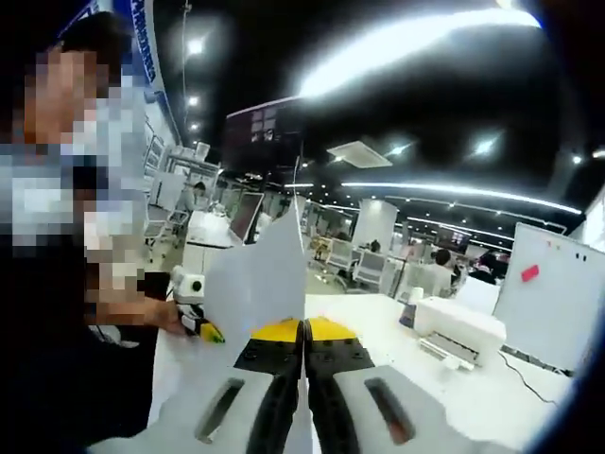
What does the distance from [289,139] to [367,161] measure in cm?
306.4

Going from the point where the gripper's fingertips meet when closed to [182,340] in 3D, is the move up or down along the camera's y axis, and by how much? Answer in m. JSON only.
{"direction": "down", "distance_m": 0.193}

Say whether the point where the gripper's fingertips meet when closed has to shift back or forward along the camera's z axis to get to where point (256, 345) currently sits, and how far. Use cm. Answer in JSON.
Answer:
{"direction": "back", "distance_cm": 4.8}

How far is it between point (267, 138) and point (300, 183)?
4.779m

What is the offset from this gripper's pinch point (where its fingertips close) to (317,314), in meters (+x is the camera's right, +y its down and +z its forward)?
(0.041, 0.264, 0.574)

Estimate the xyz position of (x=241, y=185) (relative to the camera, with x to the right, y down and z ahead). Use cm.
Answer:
(-150.7, -106.9, 461.8)

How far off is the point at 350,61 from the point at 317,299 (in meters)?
1.945

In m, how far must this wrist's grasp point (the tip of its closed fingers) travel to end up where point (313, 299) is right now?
0.768

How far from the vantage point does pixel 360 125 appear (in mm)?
2741

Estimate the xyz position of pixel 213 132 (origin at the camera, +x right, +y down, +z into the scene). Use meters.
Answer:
(-2.145, -2.305, 3.989)

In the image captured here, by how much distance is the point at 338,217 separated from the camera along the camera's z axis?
5.282m

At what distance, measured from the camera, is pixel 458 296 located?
71.8 cm

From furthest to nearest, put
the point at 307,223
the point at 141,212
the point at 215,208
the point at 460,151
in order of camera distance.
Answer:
the point at 307,223
the point at 215,208
the point at 460,151
the point at 141,212

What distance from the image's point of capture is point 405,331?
0.669 meters

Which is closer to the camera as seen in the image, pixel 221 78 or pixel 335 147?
pixel 221 78

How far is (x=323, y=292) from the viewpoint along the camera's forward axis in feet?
10.224

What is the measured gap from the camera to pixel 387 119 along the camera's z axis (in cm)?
238.0

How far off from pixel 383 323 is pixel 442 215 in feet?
17.845

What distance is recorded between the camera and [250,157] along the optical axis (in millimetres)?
910

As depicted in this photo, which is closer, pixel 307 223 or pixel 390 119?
pixel 390 119

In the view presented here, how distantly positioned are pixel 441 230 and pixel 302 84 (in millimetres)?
2865

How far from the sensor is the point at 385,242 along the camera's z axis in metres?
5.256

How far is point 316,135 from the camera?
347.8 centimetres

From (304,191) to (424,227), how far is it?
3.632 m

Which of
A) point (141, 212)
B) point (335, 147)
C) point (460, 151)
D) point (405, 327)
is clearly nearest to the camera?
point (405, 327)

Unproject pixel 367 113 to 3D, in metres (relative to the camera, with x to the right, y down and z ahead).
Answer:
(0.920, -1.667, 2.415)

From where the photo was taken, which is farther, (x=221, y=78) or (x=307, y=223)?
(x=307, y=223)
